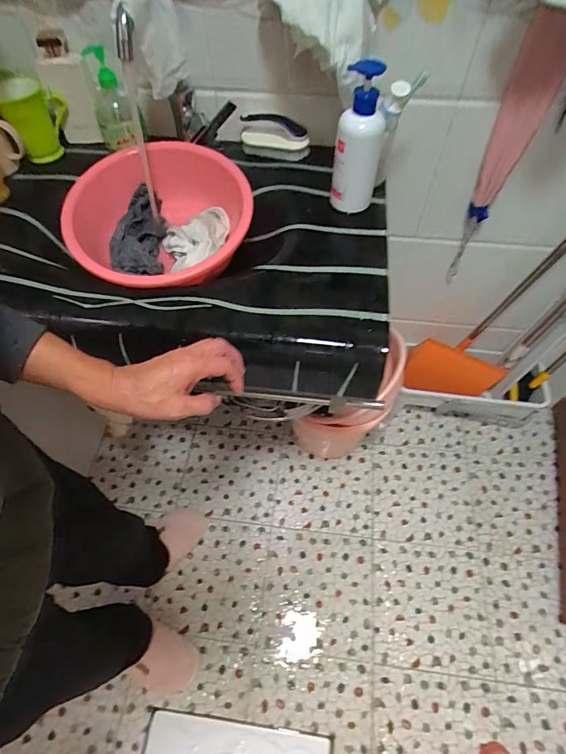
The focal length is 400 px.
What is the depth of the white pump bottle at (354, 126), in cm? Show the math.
Edges: (371, 58), (349, 213)
Physical span across the view ≈ 25.0 cm
Apparent span = √((371 - 349)² + (213 - 58)²) = 157 px
Distance = focal length · physical span / apparent span = 400 · 25.0 / 157 = 63.7 cm
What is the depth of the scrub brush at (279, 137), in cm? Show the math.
Edges: (240, 132), (310, 141)
Physical span across the view ≈ 13.4 cm
Apparent span = √((310 - 240)² + (141 - 132)²) = 71 px
Distance = focal length · physical span / apparent span = 400 · 13.4 / 71 = 75.5 cm
